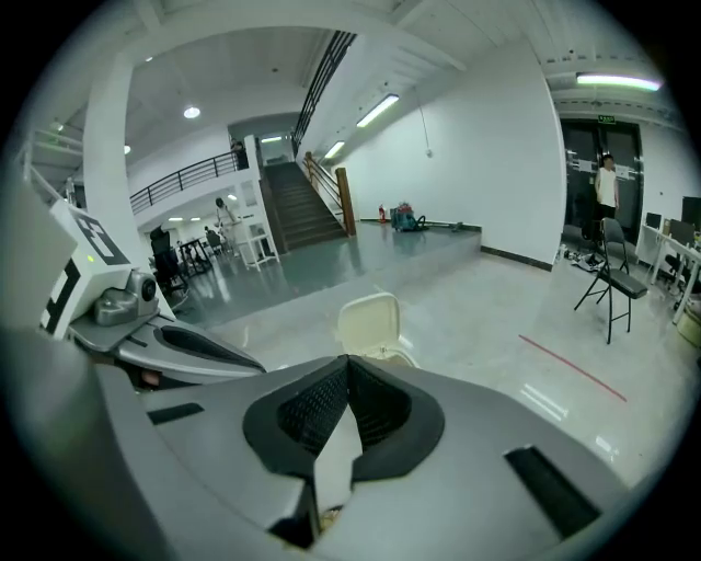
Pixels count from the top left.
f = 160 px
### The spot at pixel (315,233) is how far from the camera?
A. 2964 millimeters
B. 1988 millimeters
A. 2964 millimeters

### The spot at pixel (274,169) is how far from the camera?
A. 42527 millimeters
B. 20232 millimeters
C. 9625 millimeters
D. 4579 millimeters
D. 4579 millimeters

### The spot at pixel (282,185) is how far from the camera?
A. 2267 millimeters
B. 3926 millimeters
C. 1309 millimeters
B. 3926 millimeters

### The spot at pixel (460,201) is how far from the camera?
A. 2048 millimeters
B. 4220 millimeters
A. 2048 millimeters

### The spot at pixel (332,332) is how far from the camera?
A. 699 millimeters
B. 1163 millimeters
B. 1163 millimeters

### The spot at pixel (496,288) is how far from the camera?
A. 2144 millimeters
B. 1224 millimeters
B. 1224 millimeters

